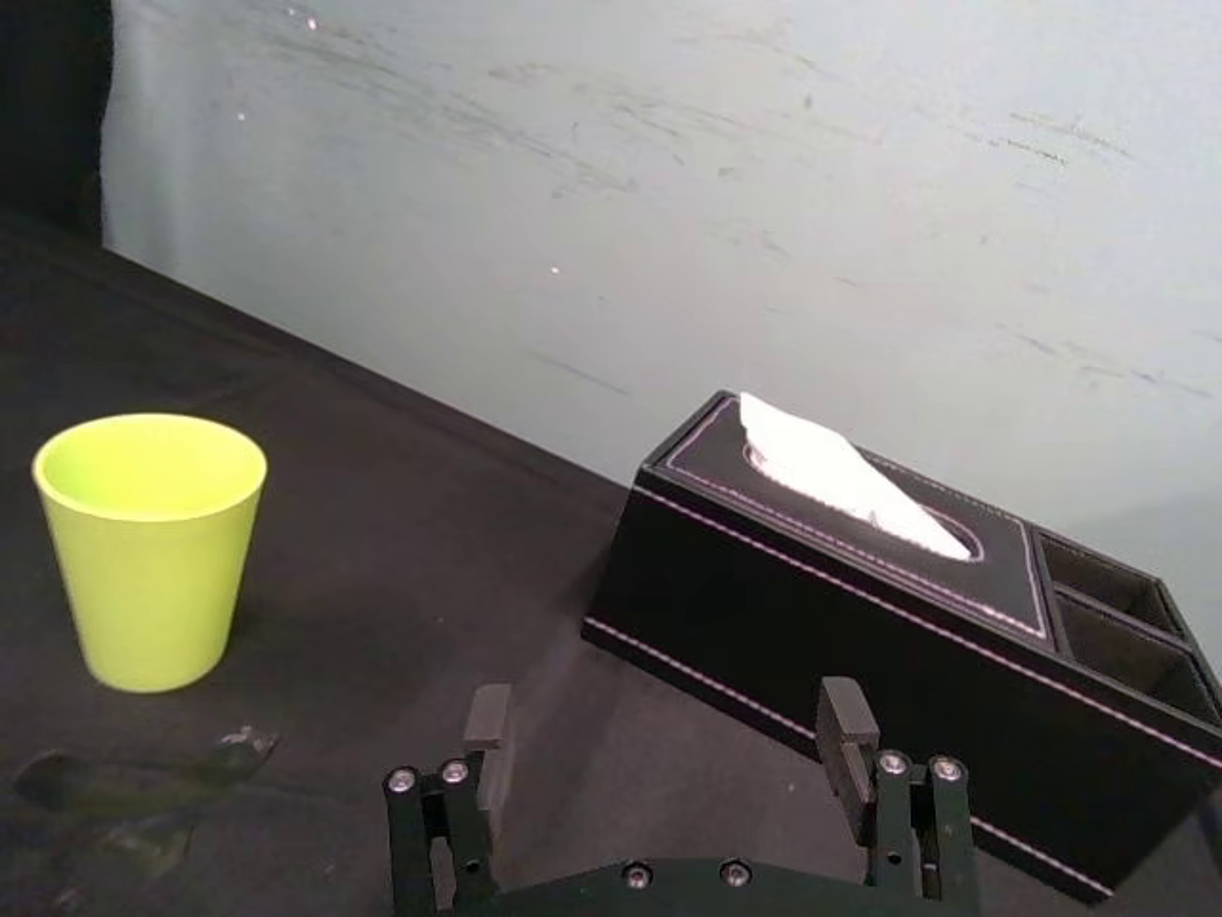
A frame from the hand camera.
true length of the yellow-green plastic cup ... 9 centimetres
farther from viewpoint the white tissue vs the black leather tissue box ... the white tissue
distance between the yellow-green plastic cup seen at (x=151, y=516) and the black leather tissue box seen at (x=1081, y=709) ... 32 centimetres
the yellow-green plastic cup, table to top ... 8 centimetres
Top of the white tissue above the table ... 11 centimetres
